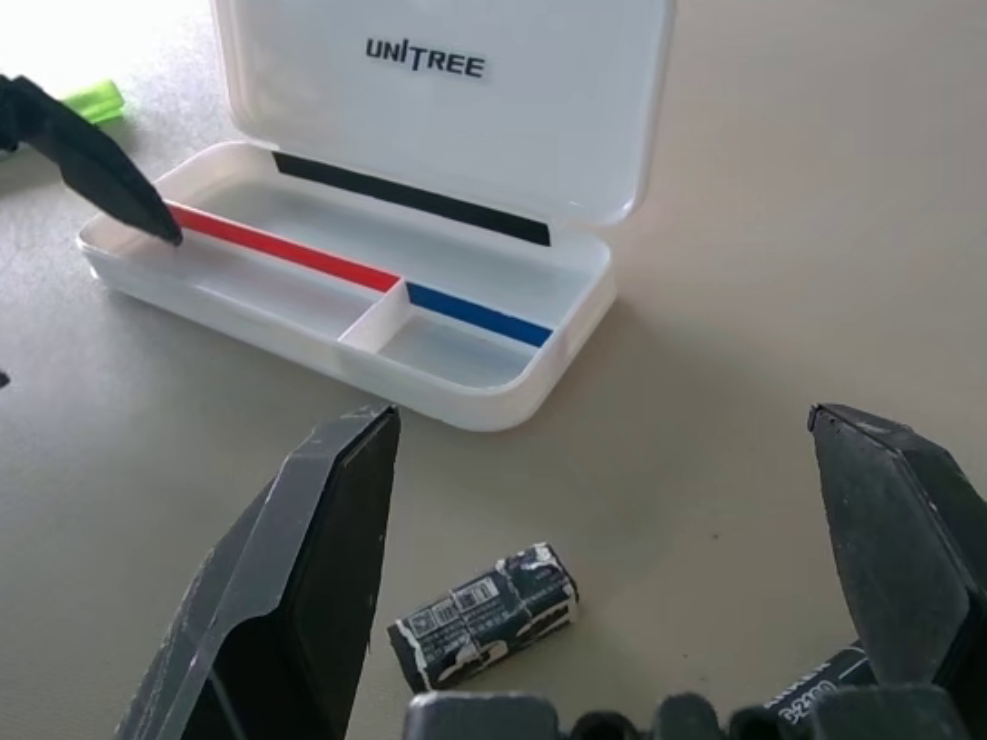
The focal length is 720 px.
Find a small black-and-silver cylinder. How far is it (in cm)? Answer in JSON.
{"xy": [488, 621], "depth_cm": 16.3}
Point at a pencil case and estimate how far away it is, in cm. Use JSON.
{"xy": [434, 209], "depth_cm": 28.8}
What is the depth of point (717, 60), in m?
0.392
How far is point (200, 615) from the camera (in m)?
0.075
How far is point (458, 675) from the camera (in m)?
0.164
